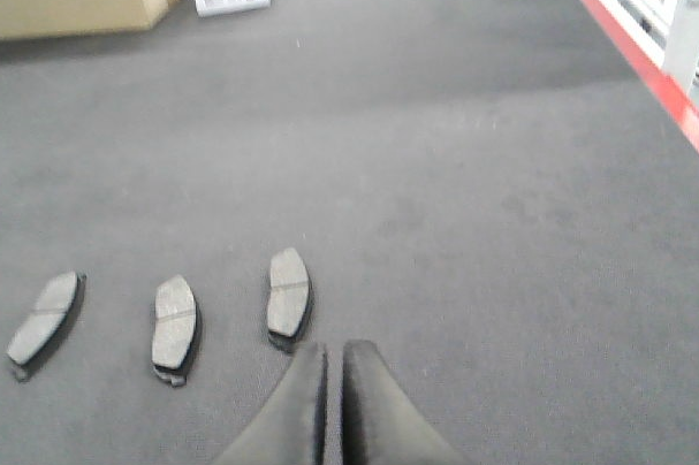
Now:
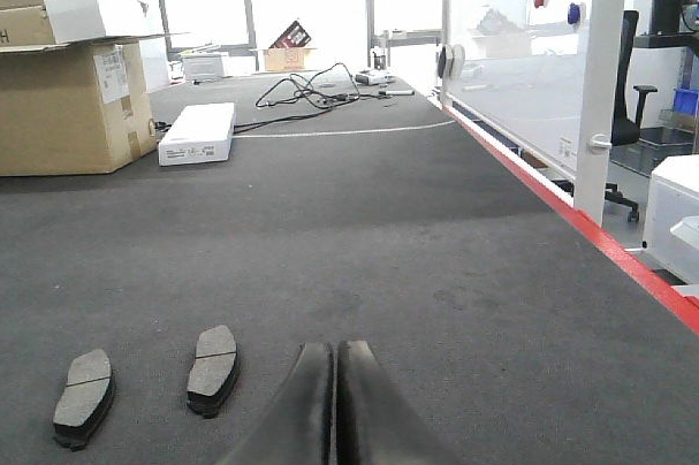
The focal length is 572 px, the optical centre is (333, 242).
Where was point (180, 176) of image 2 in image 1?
[222, 32]
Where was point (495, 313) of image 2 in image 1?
[568, 228]
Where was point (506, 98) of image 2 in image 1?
out of view
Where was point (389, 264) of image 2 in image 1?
[455, 159]
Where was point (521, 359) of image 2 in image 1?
[592, 289]
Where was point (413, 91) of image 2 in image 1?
out of view
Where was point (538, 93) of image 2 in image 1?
out of view
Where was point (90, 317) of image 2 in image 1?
[163, 230]
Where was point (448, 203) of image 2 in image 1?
[519, 66]
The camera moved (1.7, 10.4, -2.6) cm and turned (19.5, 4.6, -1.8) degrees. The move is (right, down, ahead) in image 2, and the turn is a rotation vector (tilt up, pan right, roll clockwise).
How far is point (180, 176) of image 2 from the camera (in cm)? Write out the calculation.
Match in image 1: (222, 32)
Lens distortion: small
Without the rotation = (222, 32) rotated by (-19.5, -4.6, 1.8) degrees = (185, 230)
Disparity in y = 230 − 176 = 54 px
Pixels from centre = 230 − 242 = -12 px
Depth = (focal length × move down − pixels from centre × move ahead) / disparity = (572 × 10.4 − (-12) × (-2.6)) / 54 = (5948.8 − 31.2) / 54 = 5917.6 / 54 = 109.6 cm
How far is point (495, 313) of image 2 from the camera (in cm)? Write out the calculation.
Match in image 1: (568, 228)
Lens distortion: small
Without the rotation = (568, 228) rotated by (-19.5, -4.6, 1.8) degrees = (524, 433)
Disparity in y = 433 − 313 = 120 px
Pixels from centre = 433 − 242 = 191 px
Depth = (focal length × move down − pixels from centre × move ahead) / disparity = (572 × 10.4 − 191 × (-2.6)) / 120 = (5948.8 − (-496.6)) / 120 = 6445.4 / 120 = 53.7 cm
